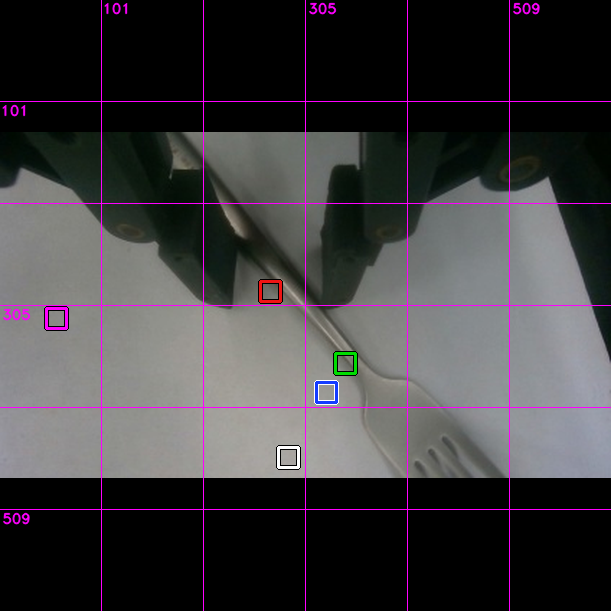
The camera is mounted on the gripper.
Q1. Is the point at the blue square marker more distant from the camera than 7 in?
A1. No.

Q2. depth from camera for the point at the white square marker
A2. Approximately 4.0 in.

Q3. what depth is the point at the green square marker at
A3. 4.2 in.

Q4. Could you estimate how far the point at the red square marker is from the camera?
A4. Roughly 4.3 in.

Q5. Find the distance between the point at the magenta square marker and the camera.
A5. Depth: 4.2 in.

